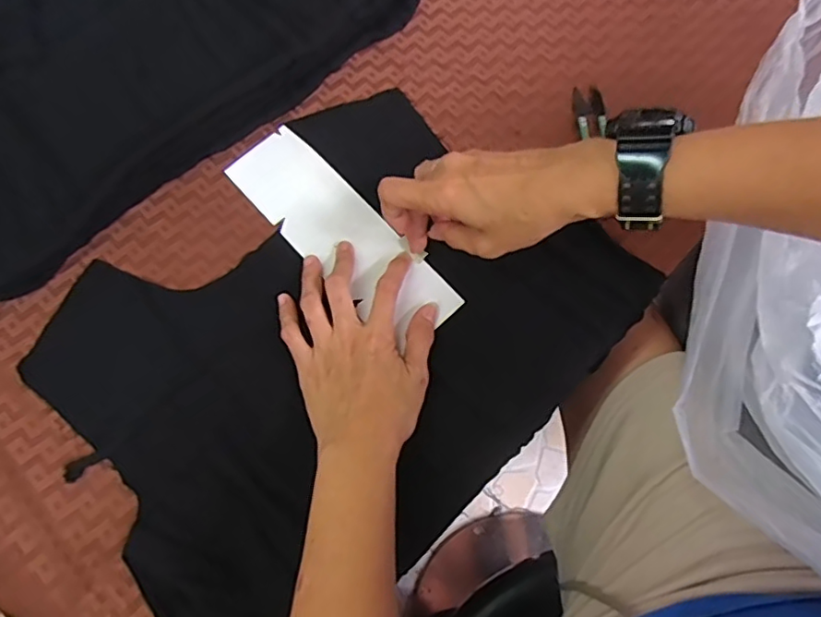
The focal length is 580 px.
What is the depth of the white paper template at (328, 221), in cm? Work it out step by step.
Edges: (258, 142), (438, 326)
Physical size ≈ 21.5 cm
Size in the image = √((438 - 258)² + (326 - 142)²) = 257 px
Distance = focal length × physical size / size in the image = 580 × 21.5 / 257 = 48.5 cm
